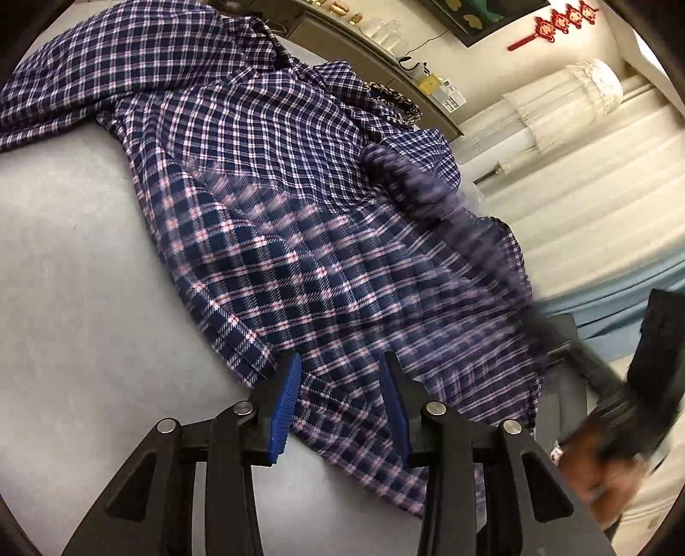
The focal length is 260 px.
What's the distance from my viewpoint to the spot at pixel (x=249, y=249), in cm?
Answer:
13.1 cm
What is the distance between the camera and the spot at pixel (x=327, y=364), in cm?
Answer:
15.2 cm
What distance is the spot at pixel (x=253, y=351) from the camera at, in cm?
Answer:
13.0 cm
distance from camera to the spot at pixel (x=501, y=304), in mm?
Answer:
199 mm
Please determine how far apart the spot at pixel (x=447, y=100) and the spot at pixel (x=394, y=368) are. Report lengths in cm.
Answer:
189.0 cm
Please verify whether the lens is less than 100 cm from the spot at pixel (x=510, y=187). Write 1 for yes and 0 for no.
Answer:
0
